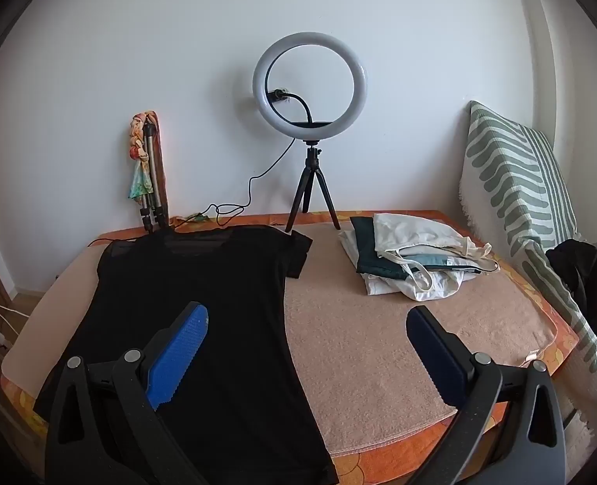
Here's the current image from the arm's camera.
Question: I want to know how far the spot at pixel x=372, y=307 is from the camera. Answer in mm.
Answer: 357

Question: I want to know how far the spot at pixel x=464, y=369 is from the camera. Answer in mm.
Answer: 54

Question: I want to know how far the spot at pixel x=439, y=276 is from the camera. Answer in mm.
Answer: 373

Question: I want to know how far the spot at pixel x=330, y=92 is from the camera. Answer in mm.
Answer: 542

